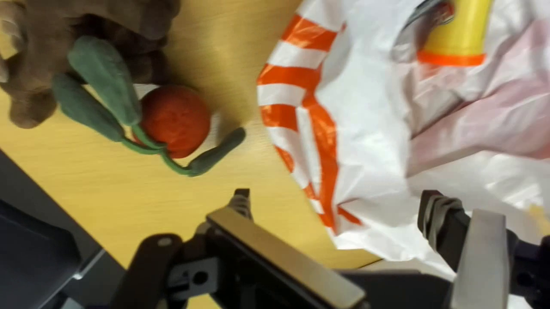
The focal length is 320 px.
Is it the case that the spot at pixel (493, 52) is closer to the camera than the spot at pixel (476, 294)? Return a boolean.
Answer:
false
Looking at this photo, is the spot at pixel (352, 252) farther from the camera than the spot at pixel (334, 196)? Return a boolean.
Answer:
true
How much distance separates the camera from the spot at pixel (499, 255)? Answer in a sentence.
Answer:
The spot at pixel (499, 255) sits about 9.5 centimetres away.
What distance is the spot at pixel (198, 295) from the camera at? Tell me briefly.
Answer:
11.3 centimetres from the camera.
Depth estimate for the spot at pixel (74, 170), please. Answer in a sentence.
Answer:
The camera is 47.5 centimetres from the spot at pixel (74, 170).
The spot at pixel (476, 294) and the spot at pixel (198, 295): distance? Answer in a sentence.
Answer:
That's roughly 8.6 centimetres.
